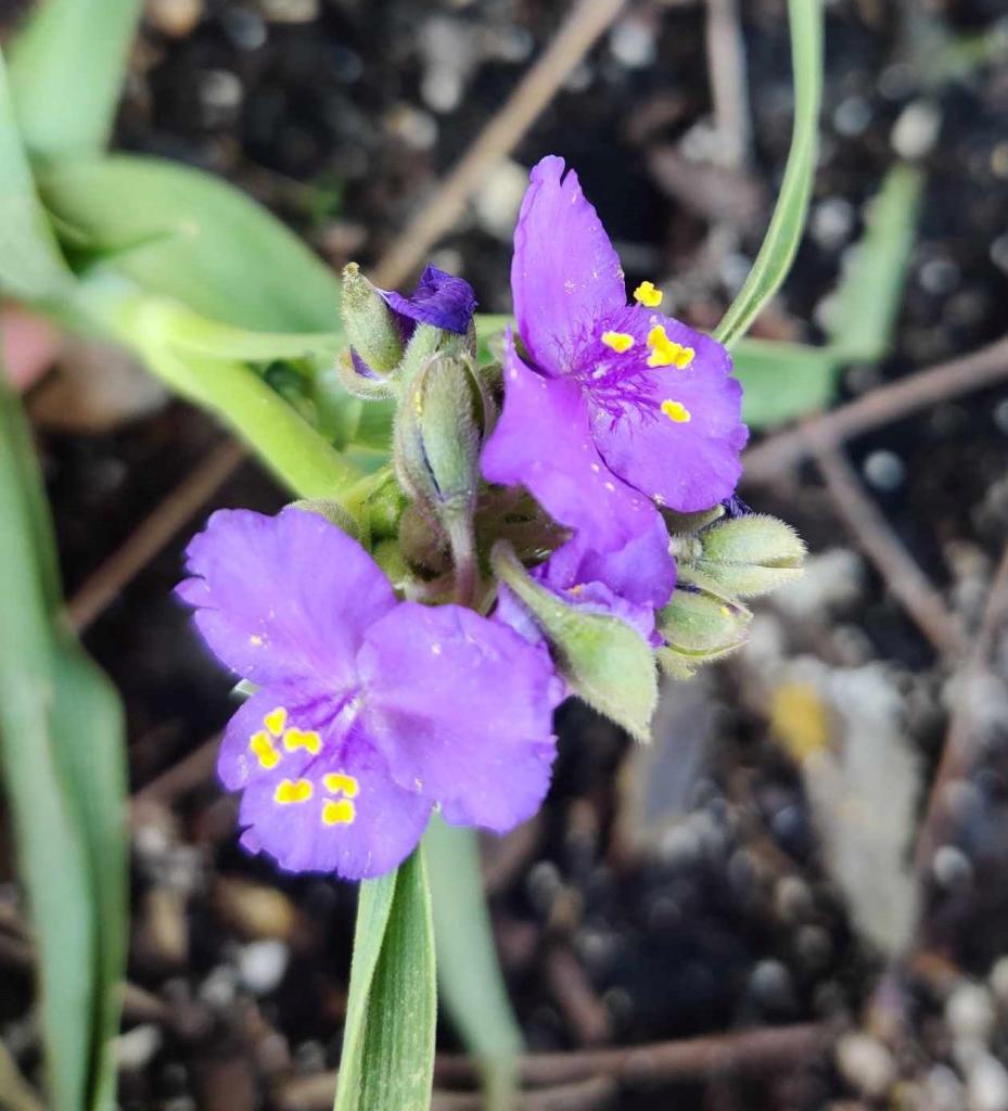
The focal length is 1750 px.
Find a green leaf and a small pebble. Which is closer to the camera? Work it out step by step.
Green leaf: at (194, 243), depth ≈ 20.0 cm
Small pebble: at (866, 1063), depth ≈ 25.8 cm
Comparison: 20.0 < 25.8
Closer to the camera: green leaf
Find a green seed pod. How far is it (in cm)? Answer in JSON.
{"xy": [590, 649], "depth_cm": 14.2}
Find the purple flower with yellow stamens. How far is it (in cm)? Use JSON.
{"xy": [605, 383], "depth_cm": 16.0}
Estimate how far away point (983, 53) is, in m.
0.271
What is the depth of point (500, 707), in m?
0.143
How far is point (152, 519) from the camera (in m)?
0.247
